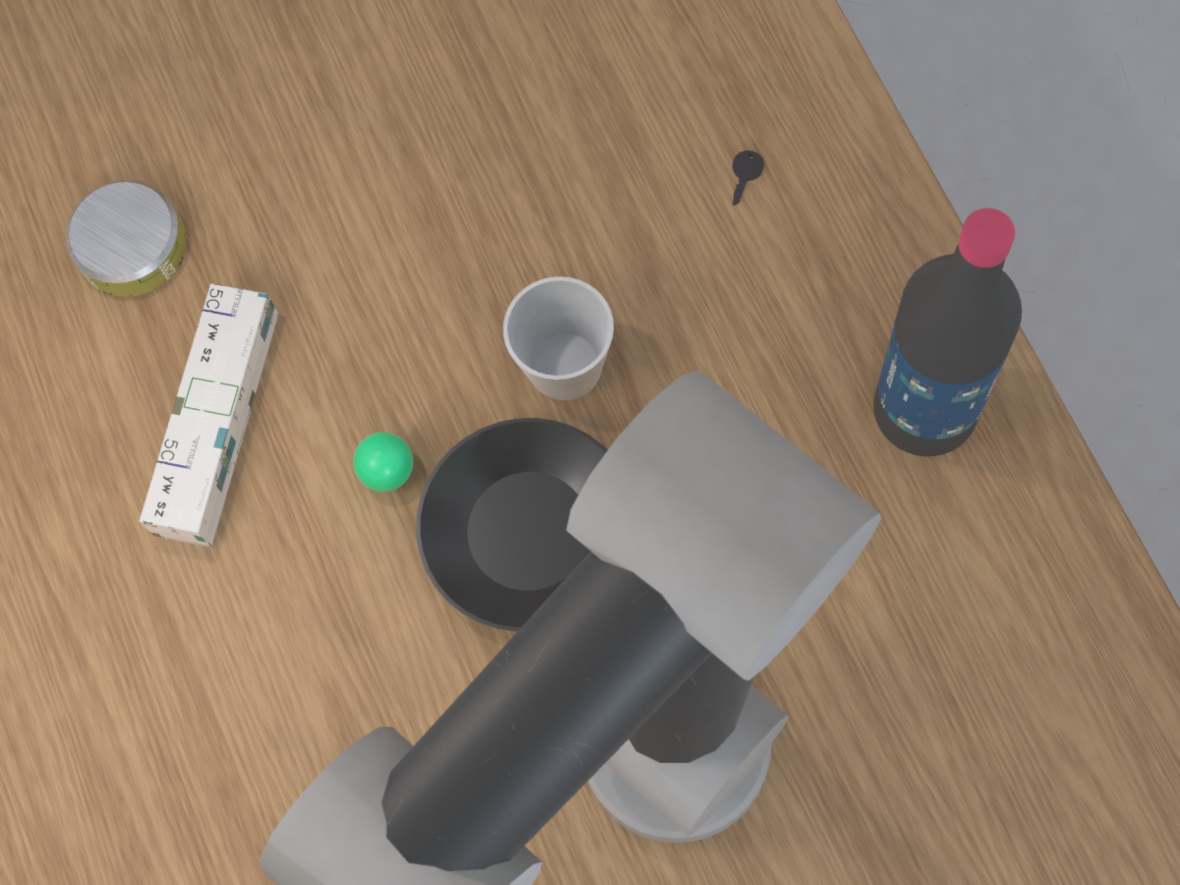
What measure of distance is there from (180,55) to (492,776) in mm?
803

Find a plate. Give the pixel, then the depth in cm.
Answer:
(504, 517), 134.2 cm

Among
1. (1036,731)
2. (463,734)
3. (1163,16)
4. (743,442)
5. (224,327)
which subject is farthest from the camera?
(1163,16)

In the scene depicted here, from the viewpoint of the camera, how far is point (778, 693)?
1296 millimetres

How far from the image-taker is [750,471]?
2.695 ft

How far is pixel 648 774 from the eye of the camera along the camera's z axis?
1.14 metres

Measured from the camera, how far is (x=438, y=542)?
132.6 centimetres

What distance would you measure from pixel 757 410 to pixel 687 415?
1.758 feet

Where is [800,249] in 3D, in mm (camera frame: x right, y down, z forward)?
(158, -145, 1401)

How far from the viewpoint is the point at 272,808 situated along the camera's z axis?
50.73 inches

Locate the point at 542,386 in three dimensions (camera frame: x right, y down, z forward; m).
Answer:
(-0.034, -0.040, 1.338)

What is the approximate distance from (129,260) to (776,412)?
19.38 inches

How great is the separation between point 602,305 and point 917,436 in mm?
240

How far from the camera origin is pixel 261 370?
1.39m

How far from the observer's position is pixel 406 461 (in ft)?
4.36

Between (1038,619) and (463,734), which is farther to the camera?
(1038,619)

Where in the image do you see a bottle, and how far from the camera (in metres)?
(950, 340), 1.155 metres

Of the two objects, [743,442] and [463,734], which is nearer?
[743,442]

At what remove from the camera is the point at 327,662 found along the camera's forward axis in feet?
4.33
